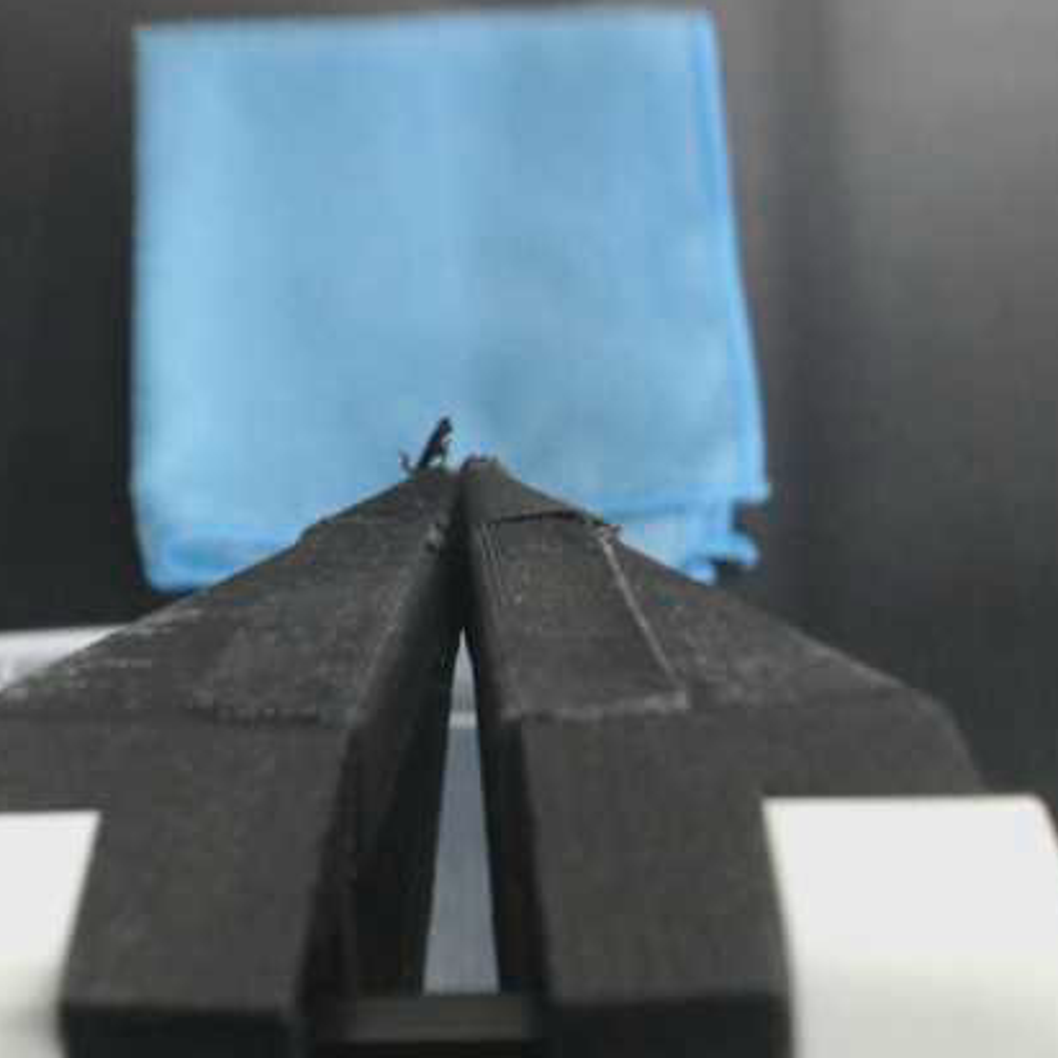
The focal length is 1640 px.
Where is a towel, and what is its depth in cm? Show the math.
Position in the image: (442, 263)
Edges: (133, 304), (742, 292)
Size in pixels = sqrt((742 - 133)**2 + (304 - 292)**2) = 609 px
Real size ~ 14.8 cm
Distance = focal length * real size / size in pixels = 1640 * 14.8 / 609 = 39.9 cm
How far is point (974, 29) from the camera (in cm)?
42.5
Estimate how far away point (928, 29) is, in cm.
42.5
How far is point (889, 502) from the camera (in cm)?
38.9
